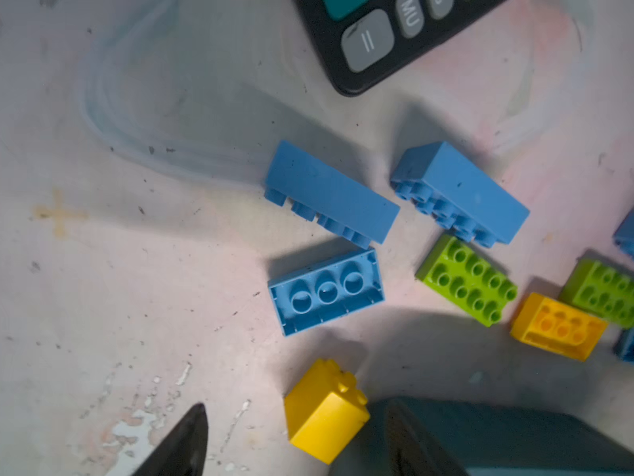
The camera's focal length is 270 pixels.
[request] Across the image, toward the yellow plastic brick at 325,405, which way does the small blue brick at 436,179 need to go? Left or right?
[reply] left
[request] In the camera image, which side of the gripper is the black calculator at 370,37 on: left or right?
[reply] right
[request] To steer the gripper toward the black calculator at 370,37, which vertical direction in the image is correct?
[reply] up
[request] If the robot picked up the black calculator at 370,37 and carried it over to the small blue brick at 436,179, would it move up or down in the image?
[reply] down
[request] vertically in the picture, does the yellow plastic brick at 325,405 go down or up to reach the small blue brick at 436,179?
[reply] up
